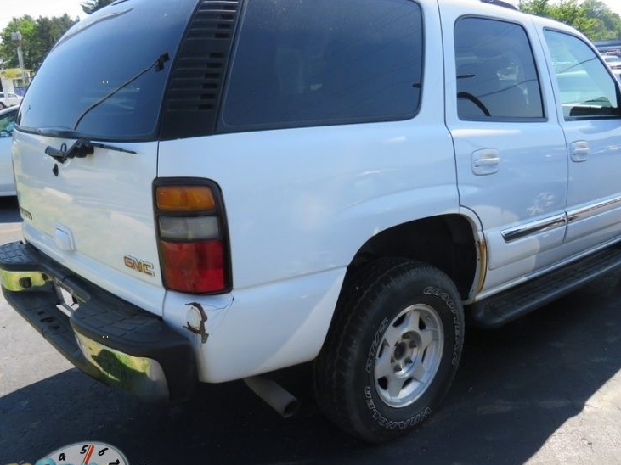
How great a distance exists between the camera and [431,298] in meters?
2.68

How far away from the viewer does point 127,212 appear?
2.21 m

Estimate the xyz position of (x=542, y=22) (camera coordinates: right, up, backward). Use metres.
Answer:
(1.45, 1.32, -3.51)

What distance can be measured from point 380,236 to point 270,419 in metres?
1.15

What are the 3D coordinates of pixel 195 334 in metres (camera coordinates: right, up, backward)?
(-0.41, -0.36, -2.07)

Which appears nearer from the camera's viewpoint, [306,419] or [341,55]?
[341,55]

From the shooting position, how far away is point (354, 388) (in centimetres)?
245

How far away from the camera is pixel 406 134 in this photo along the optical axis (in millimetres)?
2514

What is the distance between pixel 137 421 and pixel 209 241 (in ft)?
4.89

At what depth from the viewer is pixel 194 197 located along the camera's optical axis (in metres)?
2.01

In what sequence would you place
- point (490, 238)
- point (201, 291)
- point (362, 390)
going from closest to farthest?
point (201, 291)
point (362, 390)
point (490, 238)

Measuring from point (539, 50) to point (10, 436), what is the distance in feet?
11.8

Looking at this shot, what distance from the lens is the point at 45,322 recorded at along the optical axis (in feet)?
9.13

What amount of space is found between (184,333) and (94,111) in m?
1.07

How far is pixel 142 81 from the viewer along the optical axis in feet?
7.43

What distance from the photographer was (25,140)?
3007 mm

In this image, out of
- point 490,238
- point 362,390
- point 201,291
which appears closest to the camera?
point 201,291

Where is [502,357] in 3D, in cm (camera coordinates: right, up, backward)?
(120, -78, -357)

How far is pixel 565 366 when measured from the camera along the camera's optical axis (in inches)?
134

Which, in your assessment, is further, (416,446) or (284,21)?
(416,446)

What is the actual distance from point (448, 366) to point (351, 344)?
2.45ft

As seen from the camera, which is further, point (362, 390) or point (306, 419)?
point (306, 419)

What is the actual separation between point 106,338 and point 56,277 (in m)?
0.86
